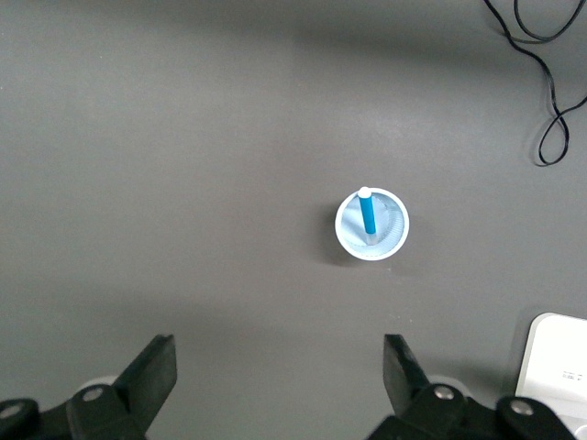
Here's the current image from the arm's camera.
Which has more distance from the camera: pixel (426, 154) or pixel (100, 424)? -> Pixel (426, 154) is the more distant one.
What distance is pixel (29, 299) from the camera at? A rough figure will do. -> 22 inches or so.
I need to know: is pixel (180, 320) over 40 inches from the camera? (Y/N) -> N
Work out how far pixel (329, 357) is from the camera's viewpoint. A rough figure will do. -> Roughly 22 inches from the viewpoint.
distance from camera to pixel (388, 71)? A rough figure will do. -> Estimated at 20 inches.
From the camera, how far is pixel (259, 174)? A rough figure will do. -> 21 inches, roughly.
